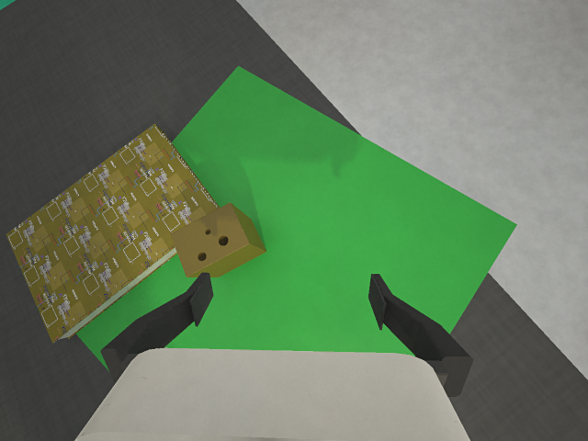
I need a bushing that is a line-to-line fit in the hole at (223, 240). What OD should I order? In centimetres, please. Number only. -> 1
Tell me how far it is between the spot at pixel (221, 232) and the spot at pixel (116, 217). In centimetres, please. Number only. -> 16
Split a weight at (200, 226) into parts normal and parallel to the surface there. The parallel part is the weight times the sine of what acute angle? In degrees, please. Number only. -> 1
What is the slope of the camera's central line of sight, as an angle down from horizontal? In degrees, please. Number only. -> 75
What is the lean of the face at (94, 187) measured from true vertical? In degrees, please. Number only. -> 90
